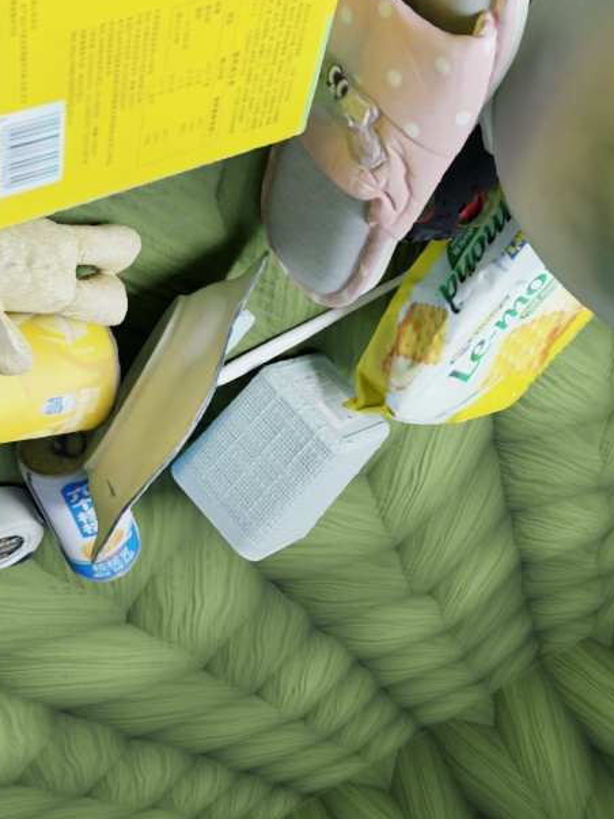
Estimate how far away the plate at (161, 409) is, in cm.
69.3
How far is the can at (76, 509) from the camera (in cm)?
79.4
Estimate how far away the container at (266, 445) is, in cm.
84.7
